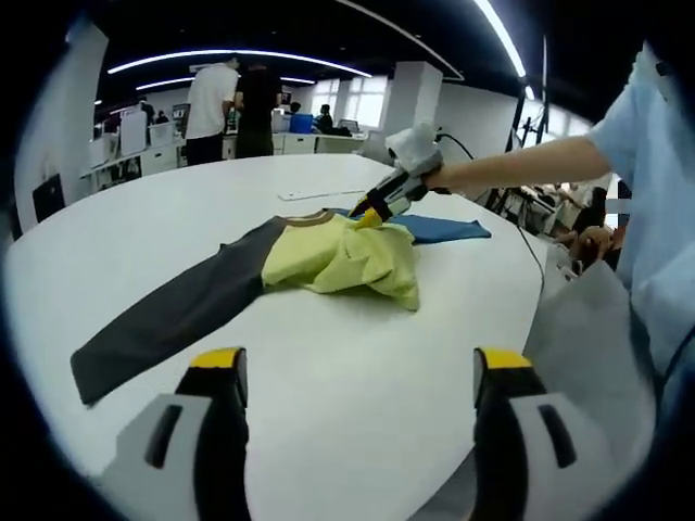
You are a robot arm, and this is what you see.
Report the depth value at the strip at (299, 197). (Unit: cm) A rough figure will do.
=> Its depth is about 56 cm.
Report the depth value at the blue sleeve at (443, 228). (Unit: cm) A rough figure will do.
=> Its depth is about 54 cm.
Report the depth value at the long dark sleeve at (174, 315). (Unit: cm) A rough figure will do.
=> Its depth is about 20 cm.
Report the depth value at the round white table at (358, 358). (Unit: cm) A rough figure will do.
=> Its depth is about 22 cm.
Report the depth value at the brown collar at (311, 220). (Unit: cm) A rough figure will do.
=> Its depth is about 44 cm.
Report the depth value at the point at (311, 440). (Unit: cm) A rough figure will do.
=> Its depth is about 14 cm.
